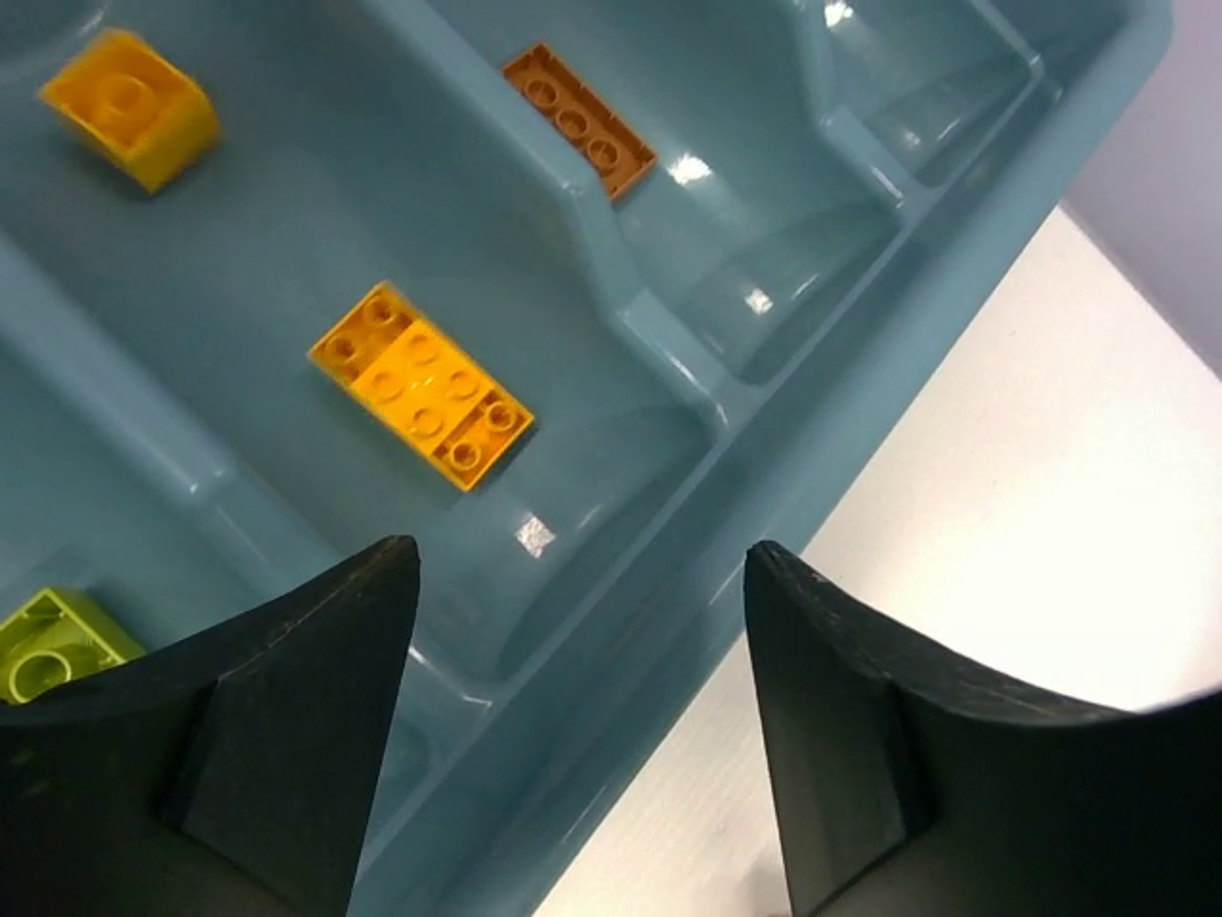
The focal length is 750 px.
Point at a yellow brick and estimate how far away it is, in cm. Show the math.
Location: (142, 113)
Opposite edges: (97, 150), (173, 67)
Size in pixels = √((173 − 97)² + (150 − 67)²) = 113 px
True size ≈ 3.3 cm
Distance = focal length × true size / size in pixels = 750 × 3.3 / 113 = 21.9 cm
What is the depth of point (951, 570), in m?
0.302
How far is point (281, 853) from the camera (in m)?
0.090
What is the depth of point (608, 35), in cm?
29.2
